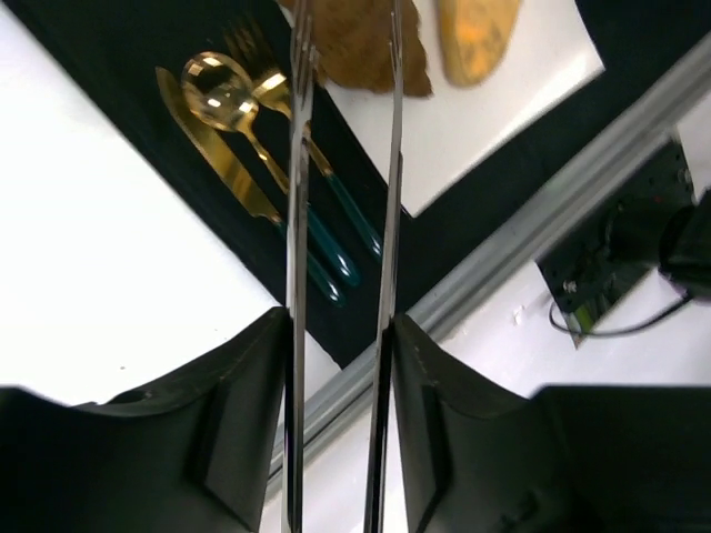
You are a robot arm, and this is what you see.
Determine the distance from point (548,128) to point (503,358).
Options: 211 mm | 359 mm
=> 211 mm
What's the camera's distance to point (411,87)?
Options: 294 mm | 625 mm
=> 294 mm
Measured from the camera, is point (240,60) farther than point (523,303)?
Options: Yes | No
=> No
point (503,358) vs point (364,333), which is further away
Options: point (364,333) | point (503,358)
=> point (503,358)
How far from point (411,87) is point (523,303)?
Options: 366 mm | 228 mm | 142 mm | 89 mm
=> 228 mm
